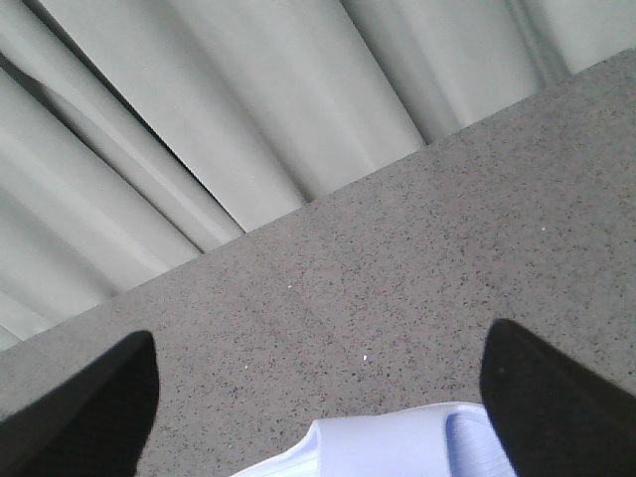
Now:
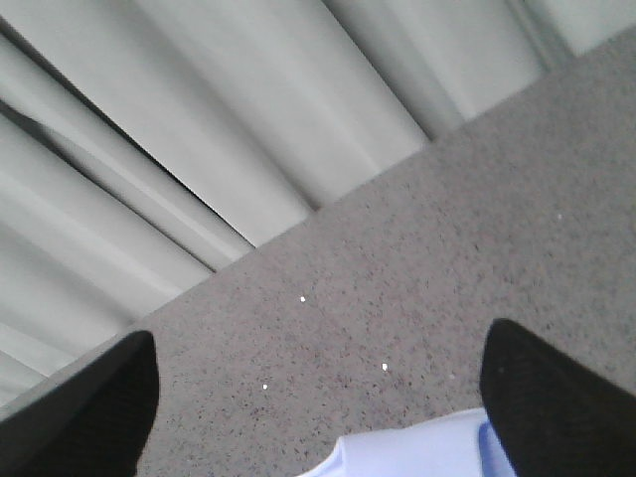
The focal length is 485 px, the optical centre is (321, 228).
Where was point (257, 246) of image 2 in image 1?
[248, 232]
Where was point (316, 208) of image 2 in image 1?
[309, 199]
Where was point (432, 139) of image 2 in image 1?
[428, 143]
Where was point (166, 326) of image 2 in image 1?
[150, 301]
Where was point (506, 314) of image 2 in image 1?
[485, 317]
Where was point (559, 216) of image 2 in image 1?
[543, 228]
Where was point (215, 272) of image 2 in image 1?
[203, 253]
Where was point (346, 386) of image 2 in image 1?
[326, 372]
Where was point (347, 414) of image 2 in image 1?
[324, 399]
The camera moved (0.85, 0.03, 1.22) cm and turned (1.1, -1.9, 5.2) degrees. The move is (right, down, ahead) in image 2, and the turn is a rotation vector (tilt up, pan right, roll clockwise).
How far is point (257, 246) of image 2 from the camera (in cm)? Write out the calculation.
In image 1: (248, 232)
Lens distortion: small
With the camera's turn undone = (248, 232) rotated by (-1.1, 1.9, -5.2) degrees = (265, 247)
Parallax in x = 265 - 257 = 8 px, too small to triangulate
Depth by eye ≈ 64.5 cm
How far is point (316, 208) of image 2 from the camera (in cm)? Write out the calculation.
In image 1: (309, 199)
Lens distortion: small
With the camera's turn undone = (309, 199) rotated by (-1.1, 1.9, -5.2) degrees = (323, 209)
Parallax in x = 323 - 316 = 7 px, too small to triangulate
Depth by eye ≈ 62.4 cm
